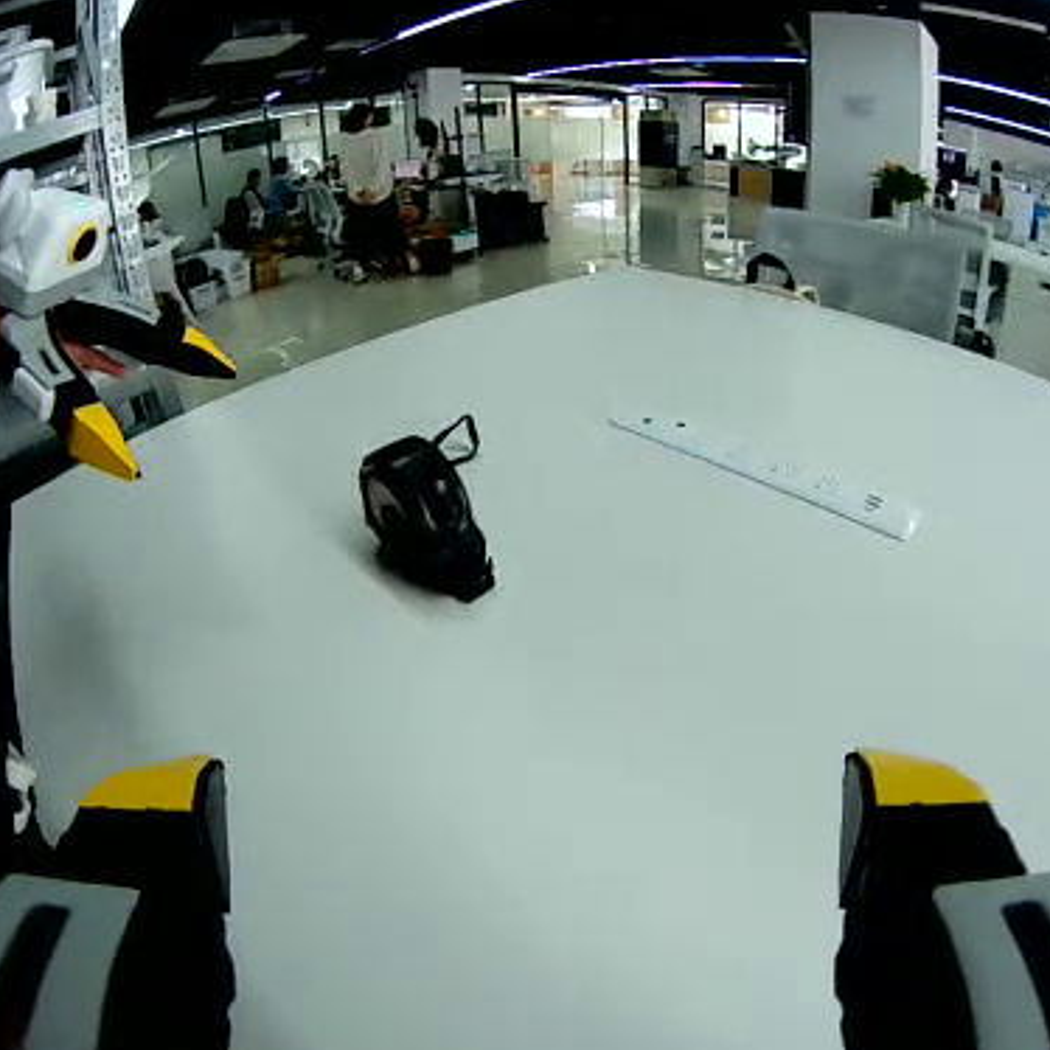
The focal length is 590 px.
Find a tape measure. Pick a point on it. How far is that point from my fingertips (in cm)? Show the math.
Where the fingertips would meet: at (555, 751), depth ~ 12.5 cm
Tape measure: at (422, 509), depth ~ 35.5 cm
Ahead = object depth - fingertip depth = 35.5 - 12.5 = 23.0 cm
Right of the fingertips ~ -7.4 cm
Down from the fingertips ~ -4.4 cm
Distance = sqrt(ahead**2 + right**2 + down**2) = sqrt(23.0**2 + (-7.4)**2 + (-4.4)**2) = 24.6 cm
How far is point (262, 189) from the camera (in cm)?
511.2
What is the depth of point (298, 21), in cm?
384.5
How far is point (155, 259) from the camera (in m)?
3.366
